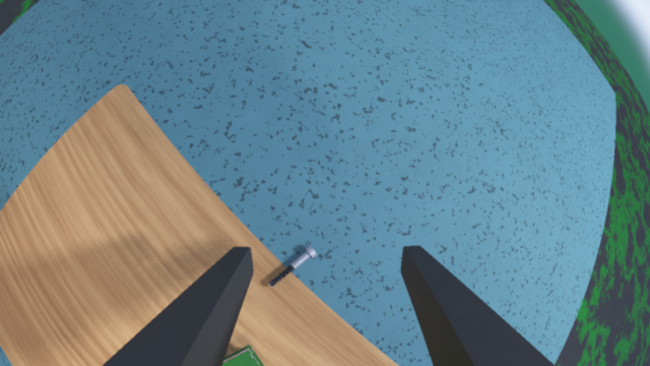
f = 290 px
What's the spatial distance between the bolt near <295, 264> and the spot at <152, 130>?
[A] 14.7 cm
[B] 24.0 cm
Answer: [A]
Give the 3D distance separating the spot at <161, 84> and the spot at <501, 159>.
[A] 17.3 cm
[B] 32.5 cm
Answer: [B]
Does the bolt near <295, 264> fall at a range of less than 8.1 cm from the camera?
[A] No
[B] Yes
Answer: [A]
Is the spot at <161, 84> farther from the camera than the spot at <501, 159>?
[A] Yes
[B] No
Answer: [B]
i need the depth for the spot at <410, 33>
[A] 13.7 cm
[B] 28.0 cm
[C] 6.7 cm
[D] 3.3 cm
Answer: [B]
